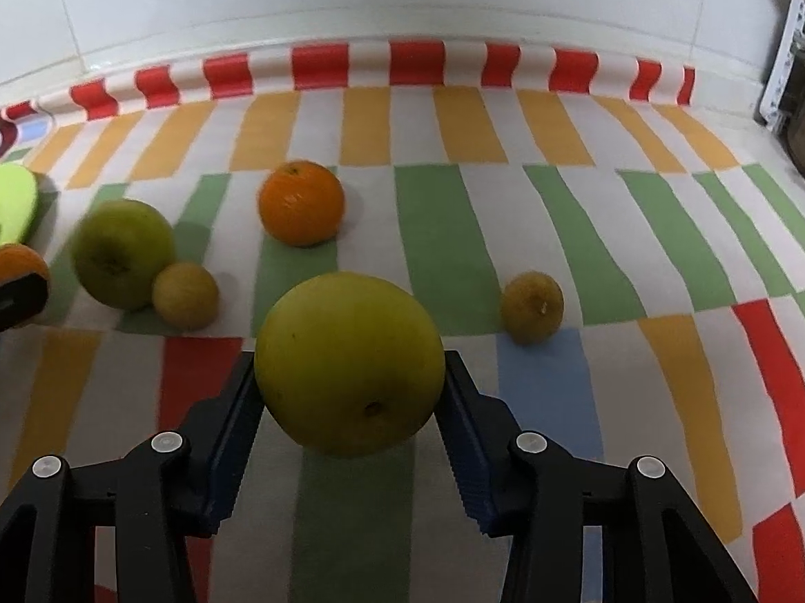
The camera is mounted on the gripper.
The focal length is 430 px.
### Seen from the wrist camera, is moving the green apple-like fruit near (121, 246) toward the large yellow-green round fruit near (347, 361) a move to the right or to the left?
right

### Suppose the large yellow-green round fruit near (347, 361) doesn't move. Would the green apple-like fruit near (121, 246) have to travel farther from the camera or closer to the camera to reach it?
closer

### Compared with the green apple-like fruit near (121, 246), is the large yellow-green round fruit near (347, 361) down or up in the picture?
down

